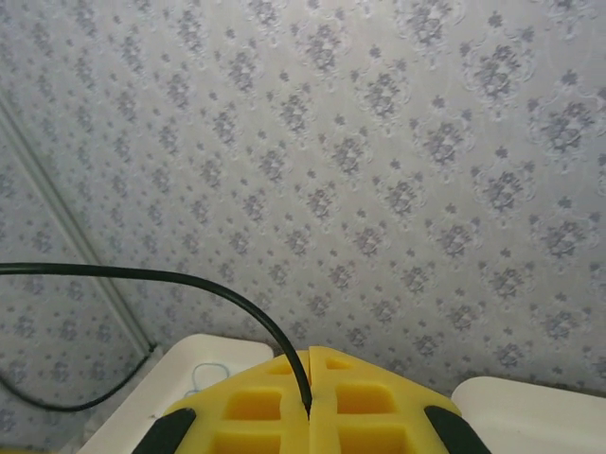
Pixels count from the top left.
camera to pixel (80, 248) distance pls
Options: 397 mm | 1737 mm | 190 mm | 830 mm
830 mm
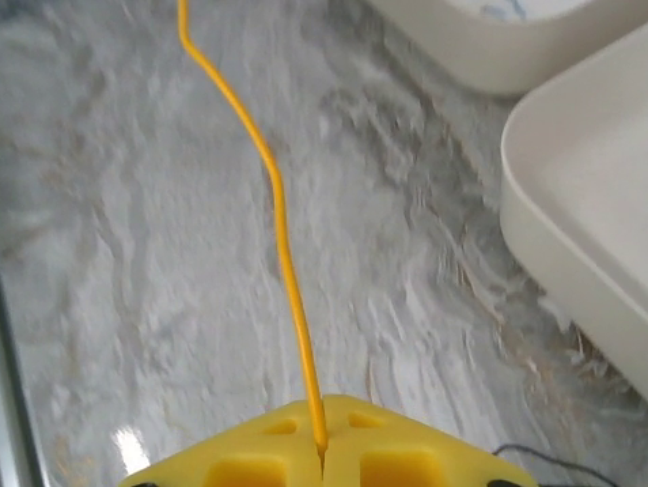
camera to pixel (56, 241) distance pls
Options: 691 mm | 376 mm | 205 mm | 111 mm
376 mm
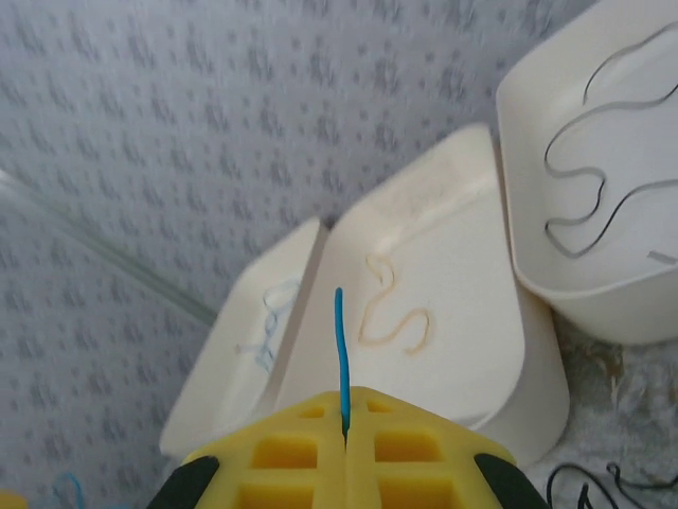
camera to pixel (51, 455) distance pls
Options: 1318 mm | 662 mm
662 mm
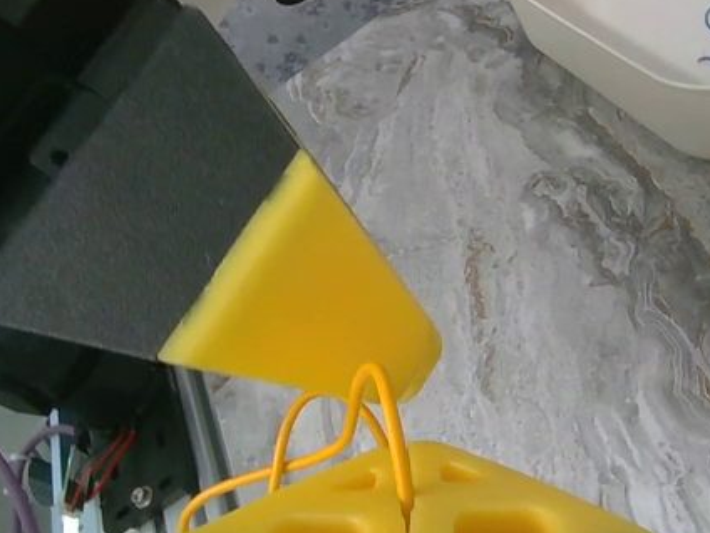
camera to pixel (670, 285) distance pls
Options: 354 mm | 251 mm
354 mm
